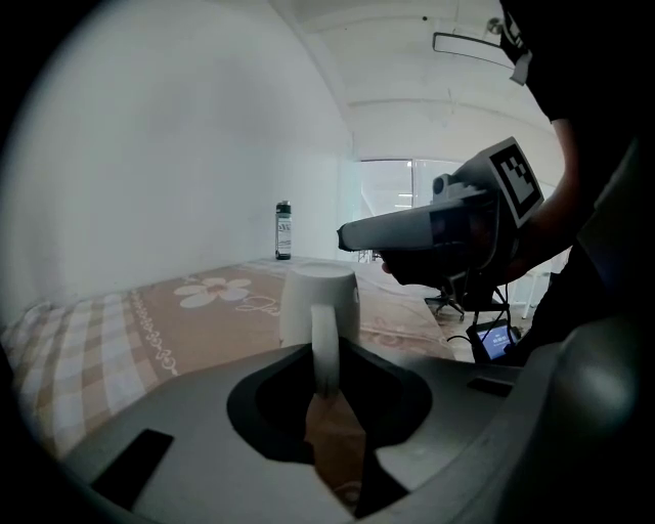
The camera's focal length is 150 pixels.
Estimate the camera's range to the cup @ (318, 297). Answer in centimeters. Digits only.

10.5

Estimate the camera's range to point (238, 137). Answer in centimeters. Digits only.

46.3

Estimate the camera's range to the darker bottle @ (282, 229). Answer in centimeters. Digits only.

66.5

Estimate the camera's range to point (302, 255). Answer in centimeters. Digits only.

104.9

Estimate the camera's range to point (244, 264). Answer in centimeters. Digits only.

55.4

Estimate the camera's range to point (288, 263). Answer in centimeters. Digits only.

61.3

